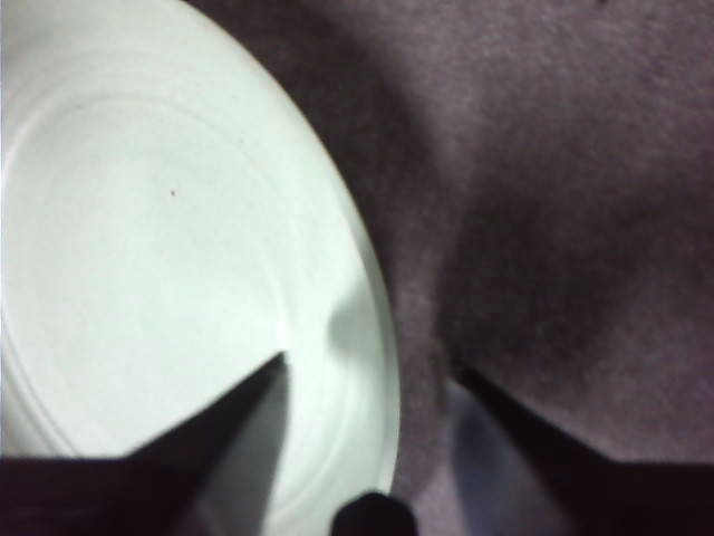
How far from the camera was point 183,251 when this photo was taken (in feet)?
0.511

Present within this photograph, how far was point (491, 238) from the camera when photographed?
122 millimetres

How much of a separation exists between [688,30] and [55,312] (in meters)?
0.207

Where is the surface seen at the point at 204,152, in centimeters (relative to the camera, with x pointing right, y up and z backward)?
(-4.6, 3.2, -14.4)

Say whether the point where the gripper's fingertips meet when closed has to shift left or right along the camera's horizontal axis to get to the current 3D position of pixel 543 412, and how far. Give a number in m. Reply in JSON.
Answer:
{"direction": "right", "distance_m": 0.045}

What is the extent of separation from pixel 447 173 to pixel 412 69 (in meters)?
0.026

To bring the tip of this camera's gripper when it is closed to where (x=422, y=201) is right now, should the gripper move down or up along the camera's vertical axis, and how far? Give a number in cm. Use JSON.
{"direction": "up", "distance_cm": 4.2}

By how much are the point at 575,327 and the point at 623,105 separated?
5.0cm

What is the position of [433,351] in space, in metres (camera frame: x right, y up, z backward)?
(0.018, -0.023, -0.135)

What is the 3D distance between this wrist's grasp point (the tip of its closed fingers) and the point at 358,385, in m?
0.008

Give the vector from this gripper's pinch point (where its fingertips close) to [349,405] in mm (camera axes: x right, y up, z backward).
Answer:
(-4, -13, -7)

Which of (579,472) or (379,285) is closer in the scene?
(579,472)

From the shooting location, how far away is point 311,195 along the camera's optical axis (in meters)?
0.131

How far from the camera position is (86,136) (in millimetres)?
159

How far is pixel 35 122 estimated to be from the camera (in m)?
0.160

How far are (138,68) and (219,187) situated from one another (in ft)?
0.127

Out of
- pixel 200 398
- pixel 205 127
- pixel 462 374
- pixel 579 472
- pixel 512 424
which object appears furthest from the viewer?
pixel 200 398

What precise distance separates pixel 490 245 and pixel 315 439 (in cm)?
7.8

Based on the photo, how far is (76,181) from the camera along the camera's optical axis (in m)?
0.166

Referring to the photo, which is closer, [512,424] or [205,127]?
[512,424]

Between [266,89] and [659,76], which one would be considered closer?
[659,76]

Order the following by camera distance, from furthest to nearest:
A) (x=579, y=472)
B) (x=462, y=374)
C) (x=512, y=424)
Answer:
(x=462, y=374), (x=512, y=424), (x=579, y=472)

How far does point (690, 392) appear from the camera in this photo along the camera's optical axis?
11.3cm

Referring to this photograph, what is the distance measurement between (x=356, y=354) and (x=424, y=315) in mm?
21

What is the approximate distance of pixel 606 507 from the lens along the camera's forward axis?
60 millimetres

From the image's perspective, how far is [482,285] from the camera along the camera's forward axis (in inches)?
4.95

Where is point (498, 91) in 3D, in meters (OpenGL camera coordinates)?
(0.030, 0.040, -0.115)
